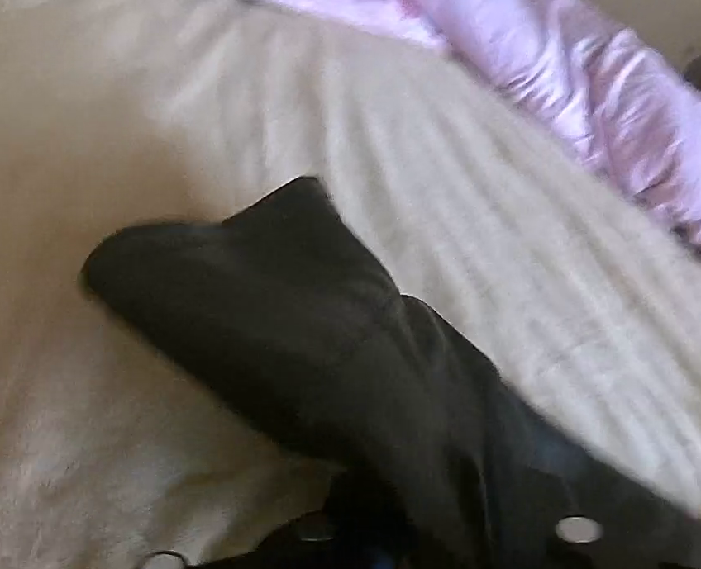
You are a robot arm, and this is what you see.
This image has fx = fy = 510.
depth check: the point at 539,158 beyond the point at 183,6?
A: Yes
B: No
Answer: A
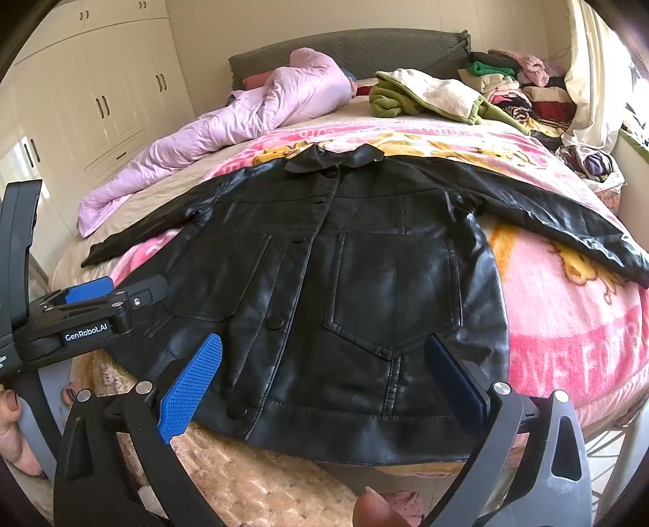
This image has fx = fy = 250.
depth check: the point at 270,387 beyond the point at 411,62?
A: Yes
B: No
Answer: B
